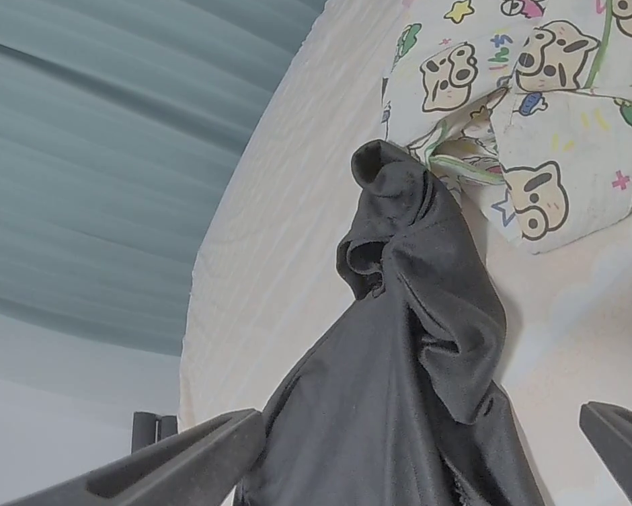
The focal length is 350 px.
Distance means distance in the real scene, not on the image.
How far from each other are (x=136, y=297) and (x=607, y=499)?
7.809 feet

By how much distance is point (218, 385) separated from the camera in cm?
70.6

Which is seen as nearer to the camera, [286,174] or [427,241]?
[427,241]

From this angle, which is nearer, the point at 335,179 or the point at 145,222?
the point at 335,179

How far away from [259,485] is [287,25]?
141.8 centimetres

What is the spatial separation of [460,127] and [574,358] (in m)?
0.146

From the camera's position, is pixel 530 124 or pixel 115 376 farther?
pixel 115 376

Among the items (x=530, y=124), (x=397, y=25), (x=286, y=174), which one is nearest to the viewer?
(x=530, y=124)

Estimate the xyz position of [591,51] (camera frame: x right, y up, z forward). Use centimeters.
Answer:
(12.4, 9.7, 11.3)

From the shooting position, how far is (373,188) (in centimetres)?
21.3

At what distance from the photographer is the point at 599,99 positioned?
0.374 ft

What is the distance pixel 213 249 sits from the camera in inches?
46.72

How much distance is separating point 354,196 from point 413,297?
0.210m

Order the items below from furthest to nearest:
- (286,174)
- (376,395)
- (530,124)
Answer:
1. (286,174)
2. (376,395)
3. (530,124)

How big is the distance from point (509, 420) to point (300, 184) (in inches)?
18.18

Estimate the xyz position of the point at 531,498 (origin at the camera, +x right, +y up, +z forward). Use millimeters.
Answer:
(96, -122, 125)

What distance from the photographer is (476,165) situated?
0.195 metres

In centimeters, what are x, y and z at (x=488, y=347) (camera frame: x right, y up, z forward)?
(8.7, -5.0, 16.2)

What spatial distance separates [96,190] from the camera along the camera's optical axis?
1.616m

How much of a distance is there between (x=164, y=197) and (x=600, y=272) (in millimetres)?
1818

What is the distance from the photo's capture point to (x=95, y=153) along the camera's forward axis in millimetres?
1486

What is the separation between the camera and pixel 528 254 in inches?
6.52

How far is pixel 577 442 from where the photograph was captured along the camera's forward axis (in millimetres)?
117
